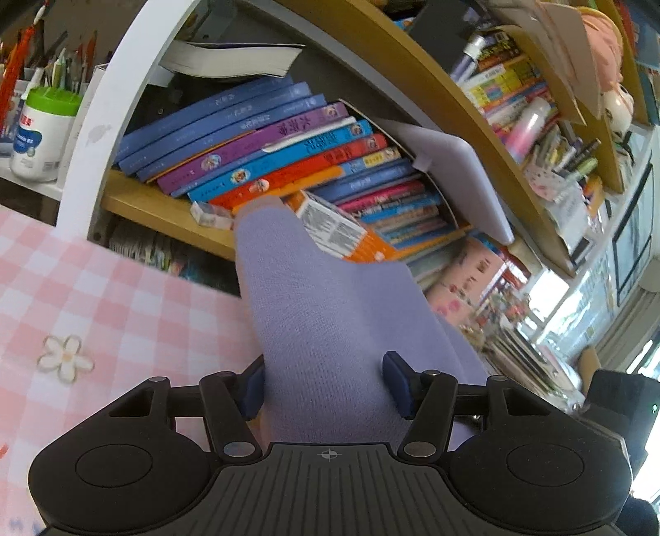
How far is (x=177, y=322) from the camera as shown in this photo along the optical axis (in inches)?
9.01

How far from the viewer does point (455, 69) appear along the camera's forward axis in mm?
298

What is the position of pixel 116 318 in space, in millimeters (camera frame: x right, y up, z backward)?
(-158, -24, -187)

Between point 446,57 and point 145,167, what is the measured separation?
1.233ft

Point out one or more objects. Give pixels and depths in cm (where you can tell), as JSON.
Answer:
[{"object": "lavender knit garment", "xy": [326, 313], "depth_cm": 13.6}, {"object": "printed flower", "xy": [66, 356]}, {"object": "green lid", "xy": [53, 101]}, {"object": "desk", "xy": [82, 297], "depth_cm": 17.7}, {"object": "small white eraser box", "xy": [212, 215], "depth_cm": 30.7}, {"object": "bookshelf", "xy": [123, 82], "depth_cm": 16.6}]

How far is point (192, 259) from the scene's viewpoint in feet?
1.101

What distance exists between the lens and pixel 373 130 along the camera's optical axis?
0.365 meters

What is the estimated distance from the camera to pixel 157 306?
0.228 meters

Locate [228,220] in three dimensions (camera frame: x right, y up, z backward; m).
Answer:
(-0.113, 0.072, -0.325)

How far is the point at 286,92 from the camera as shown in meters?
0.302

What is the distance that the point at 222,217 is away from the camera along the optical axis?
319mm

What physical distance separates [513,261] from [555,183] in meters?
0.235

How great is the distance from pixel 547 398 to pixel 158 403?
613 mm

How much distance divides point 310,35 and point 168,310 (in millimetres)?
360

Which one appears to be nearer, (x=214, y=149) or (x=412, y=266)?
(x=214, y=149)

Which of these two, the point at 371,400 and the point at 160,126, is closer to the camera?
the point at 371,400

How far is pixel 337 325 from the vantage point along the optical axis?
0.134m

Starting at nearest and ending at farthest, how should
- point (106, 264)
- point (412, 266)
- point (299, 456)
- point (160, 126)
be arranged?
point (299, 456), point (106, 264), point (160, 126), point (412, 266)
